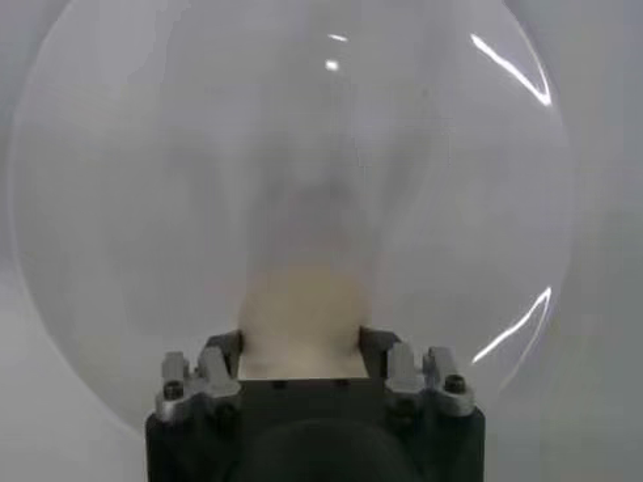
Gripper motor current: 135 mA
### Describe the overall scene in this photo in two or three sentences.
A black gripper with grey metal parts reaches in from the bottom of the view, with a pale, cream-coloured rounded item between its jaws. Behind it is a large, round, shiny whitish surface against a light grey background. The view is rather blurry.

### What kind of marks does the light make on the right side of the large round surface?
It makes bright white, streak-like reflections.

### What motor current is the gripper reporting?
The gripper reports a motor current of 135 mA.

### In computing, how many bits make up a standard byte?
Eight bits

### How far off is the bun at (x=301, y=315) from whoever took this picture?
22.9 cm.

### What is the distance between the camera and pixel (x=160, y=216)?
23.8 cm.

